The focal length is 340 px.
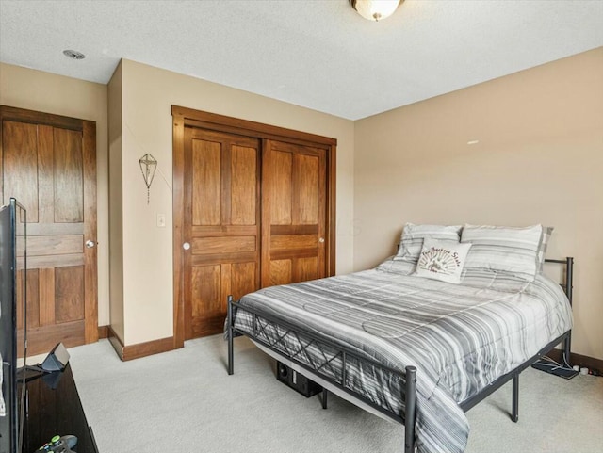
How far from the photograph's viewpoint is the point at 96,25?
229 cm

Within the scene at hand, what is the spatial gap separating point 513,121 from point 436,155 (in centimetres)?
76

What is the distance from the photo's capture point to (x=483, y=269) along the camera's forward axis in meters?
2.71

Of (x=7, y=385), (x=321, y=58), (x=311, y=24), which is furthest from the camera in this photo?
(x=321, y=58)

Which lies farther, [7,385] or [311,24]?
[311,24]

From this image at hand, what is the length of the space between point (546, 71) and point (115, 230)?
3952 millimetres

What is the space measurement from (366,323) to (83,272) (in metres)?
2.75

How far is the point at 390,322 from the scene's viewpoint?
5.78ft

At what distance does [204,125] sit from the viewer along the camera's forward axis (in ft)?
10.7

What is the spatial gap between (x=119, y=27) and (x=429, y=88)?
2.74 metres

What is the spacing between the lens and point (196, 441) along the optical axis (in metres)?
1.80

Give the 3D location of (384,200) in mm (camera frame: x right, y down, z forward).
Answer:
(1019, -322, 4121)

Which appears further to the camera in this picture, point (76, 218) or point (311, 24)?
point (76, 218)

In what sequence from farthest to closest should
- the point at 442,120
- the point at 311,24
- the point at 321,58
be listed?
the point at 442,120, the point at 321,58, the point at 311,24

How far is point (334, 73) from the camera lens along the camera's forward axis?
3.07 metres

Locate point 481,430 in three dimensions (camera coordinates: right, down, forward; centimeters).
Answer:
(100, 114, 188)

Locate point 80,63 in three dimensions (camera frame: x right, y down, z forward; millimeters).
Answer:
(-1845, -1361, 2816)

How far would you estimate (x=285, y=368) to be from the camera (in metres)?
2.38

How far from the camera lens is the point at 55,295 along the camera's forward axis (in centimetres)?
302

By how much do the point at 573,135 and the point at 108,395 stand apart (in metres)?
3.94

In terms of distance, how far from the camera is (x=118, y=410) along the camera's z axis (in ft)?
6.86

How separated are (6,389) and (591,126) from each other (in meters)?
3.66
